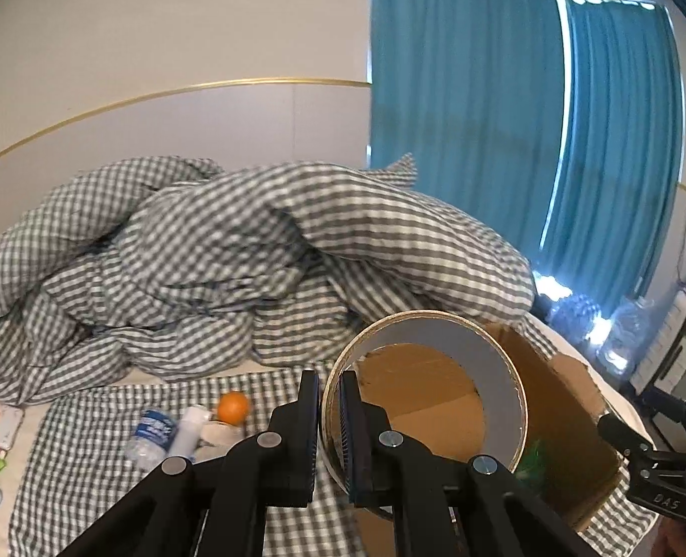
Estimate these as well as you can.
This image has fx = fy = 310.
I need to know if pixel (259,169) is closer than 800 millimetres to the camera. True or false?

True

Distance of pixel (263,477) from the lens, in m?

0.06 metres

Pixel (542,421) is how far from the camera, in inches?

13 inches

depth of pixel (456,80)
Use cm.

130 centimetres

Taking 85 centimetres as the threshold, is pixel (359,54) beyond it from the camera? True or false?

True

